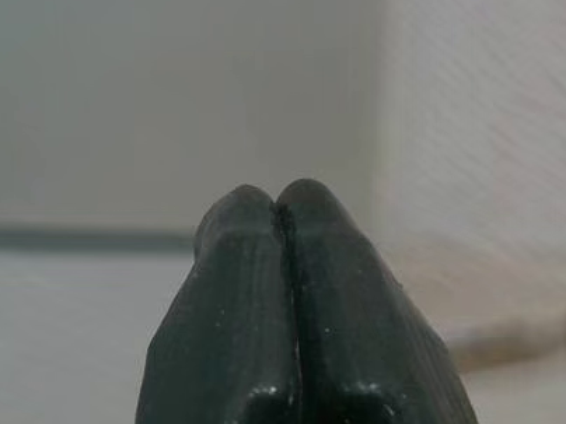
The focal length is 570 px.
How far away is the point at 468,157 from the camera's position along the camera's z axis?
0.17 m

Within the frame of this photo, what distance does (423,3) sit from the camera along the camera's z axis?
0.15 metres

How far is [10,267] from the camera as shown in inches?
7.15

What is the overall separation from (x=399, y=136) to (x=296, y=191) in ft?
0.26

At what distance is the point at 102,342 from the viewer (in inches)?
7.53

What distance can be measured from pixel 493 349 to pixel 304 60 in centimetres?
11.2

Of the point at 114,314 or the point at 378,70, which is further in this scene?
the point at 114,314

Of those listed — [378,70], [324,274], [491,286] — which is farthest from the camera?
[491,286]

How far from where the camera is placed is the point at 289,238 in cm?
7.9

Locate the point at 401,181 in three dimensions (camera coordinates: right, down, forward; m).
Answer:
(0.034, -0.009, 0.170)

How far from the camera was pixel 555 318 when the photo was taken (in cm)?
18.7

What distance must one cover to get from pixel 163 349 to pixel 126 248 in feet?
0.39

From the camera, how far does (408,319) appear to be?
0.218ft

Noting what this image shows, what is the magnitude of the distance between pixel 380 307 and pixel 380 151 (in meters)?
0.10

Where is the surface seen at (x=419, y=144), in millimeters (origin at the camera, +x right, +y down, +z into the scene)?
(39, -20, 166)

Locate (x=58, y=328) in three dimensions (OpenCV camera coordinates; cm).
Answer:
(-7.7, 4.0, 19.0)

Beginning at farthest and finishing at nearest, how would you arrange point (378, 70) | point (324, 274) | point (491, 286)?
point (491, 286)
point (378, 70)
point (324, 274)

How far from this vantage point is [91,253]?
0.18 metres

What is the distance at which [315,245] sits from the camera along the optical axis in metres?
0.07

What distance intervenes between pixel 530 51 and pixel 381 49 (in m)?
0.04

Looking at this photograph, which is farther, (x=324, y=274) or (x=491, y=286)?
(x=491, y=286)

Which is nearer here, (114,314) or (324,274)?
(324,274)

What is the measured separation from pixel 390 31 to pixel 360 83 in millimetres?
16
